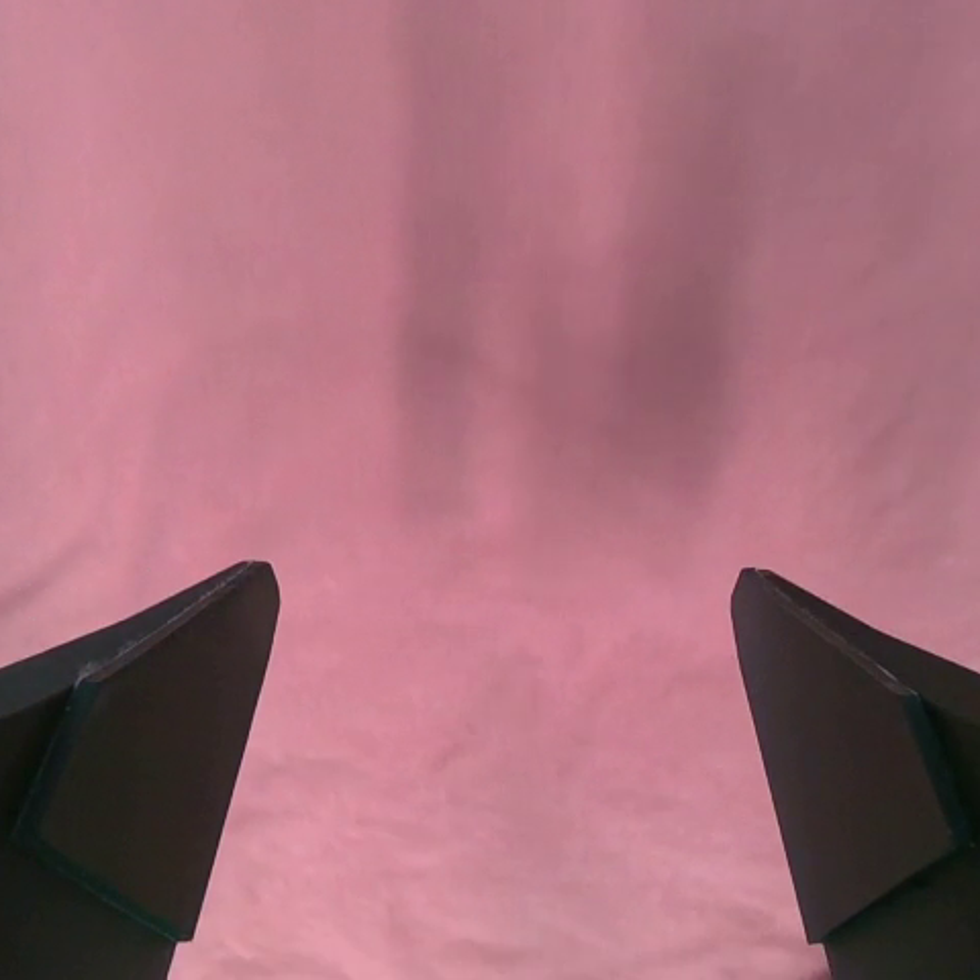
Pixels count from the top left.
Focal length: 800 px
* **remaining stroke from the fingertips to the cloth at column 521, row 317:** 11.7 centimetres
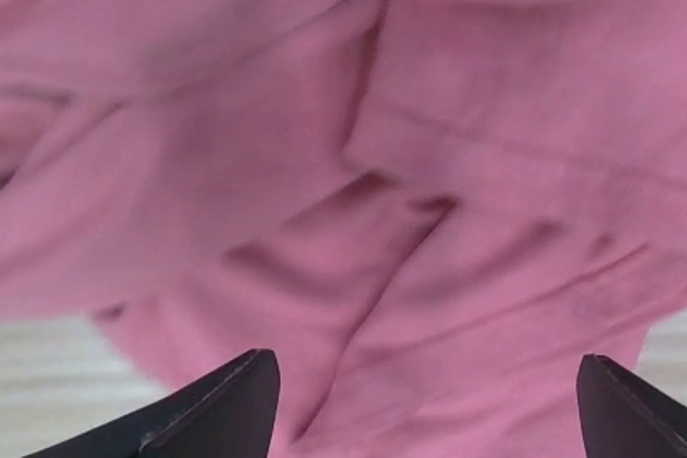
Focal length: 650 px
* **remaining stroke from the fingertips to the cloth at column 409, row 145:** 9.2 centimetres
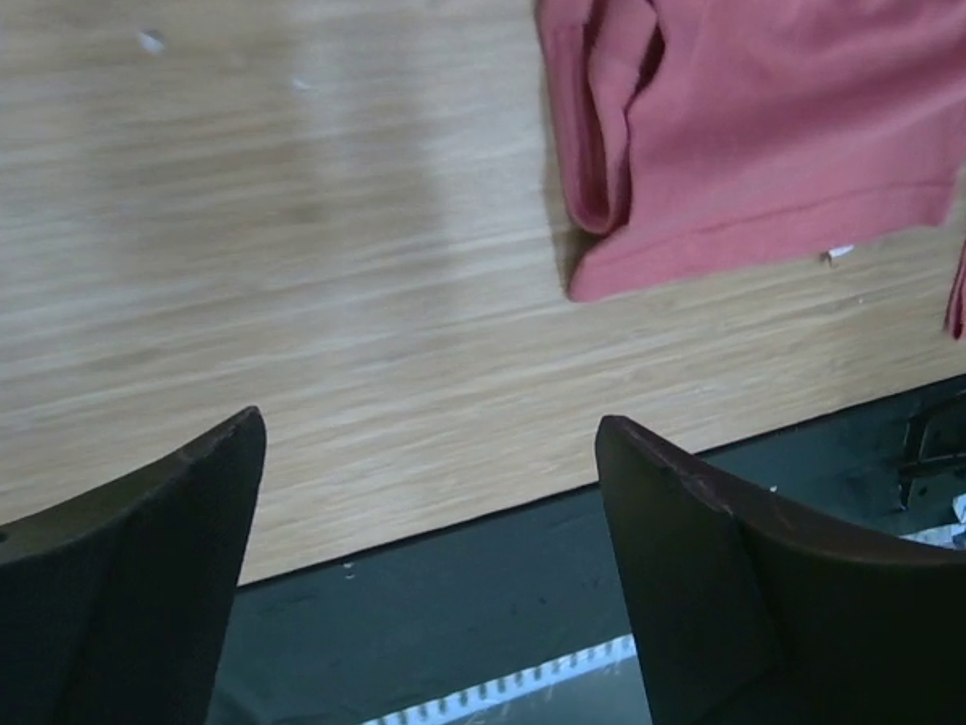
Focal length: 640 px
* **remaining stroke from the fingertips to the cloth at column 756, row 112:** 15.4 centimetres
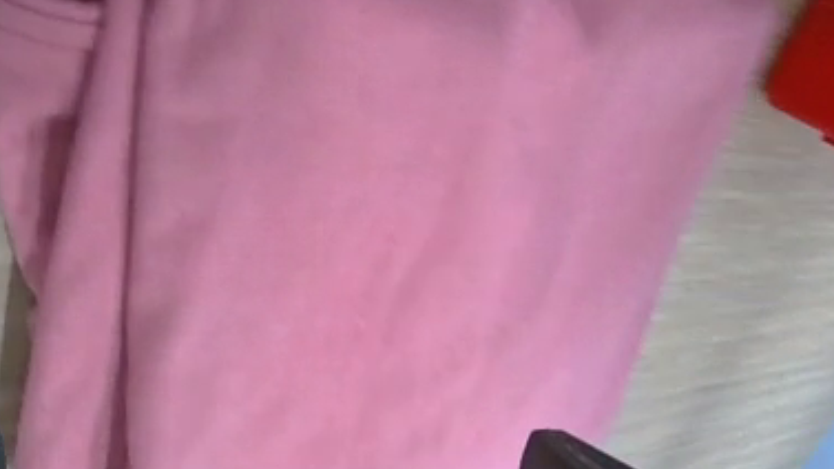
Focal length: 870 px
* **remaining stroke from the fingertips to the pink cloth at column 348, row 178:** 8.8 centimetres
